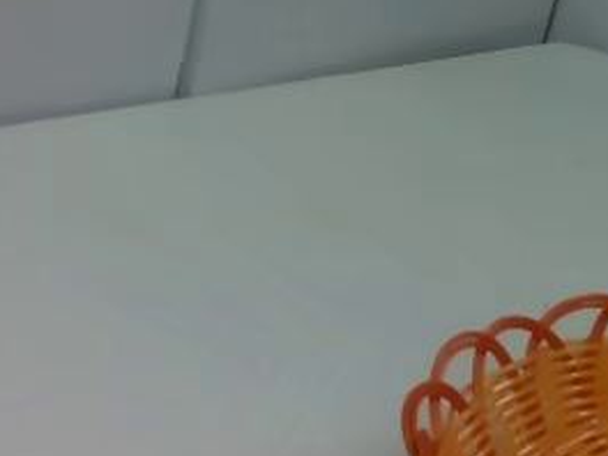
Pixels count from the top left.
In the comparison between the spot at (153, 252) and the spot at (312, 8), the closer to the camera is the spot at (153, 252).
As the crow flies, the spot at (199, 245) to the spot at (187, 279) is 30 mm.
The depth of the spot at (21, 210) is 499 mm.
